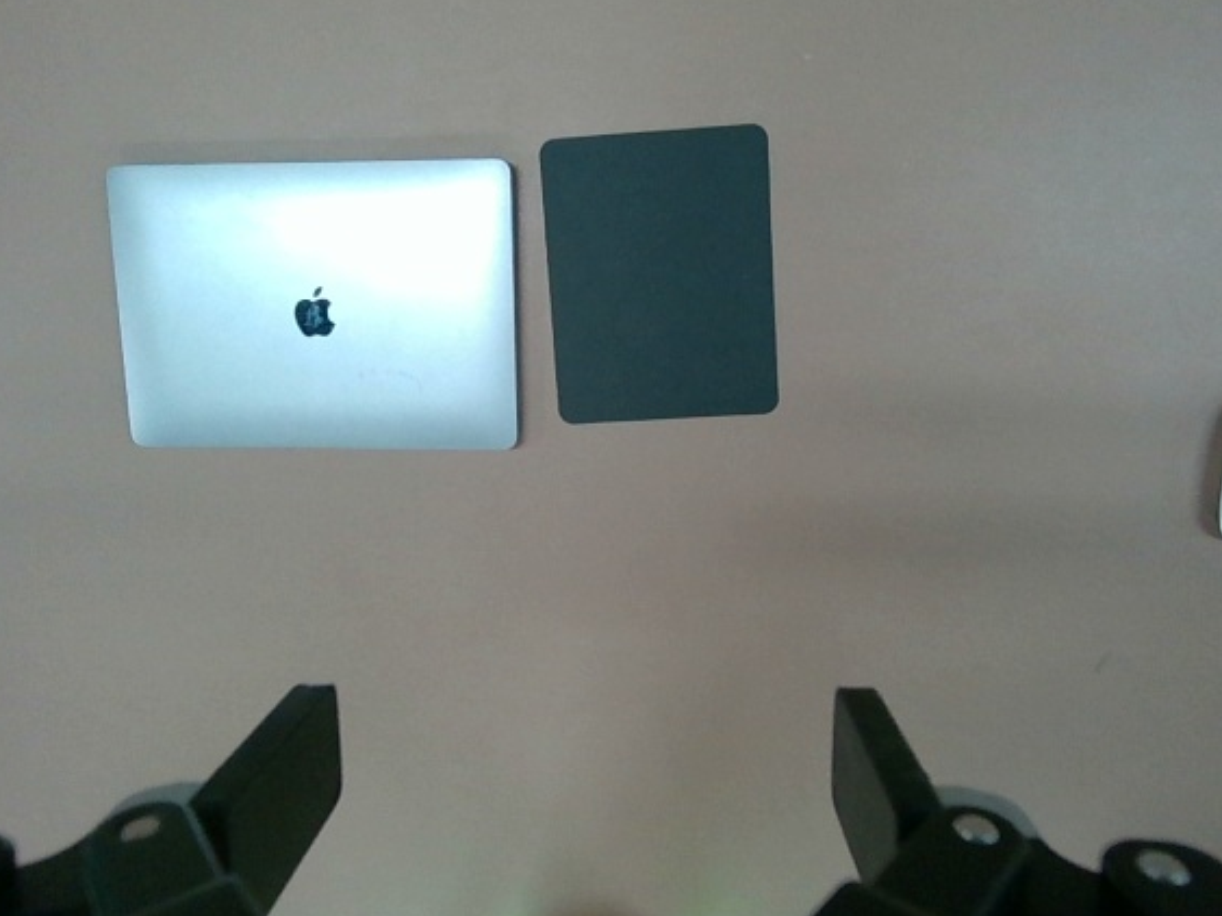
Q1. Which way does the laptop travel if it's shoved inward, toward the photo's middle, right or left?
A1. right

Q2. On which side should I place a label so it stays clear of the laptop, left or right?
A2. right

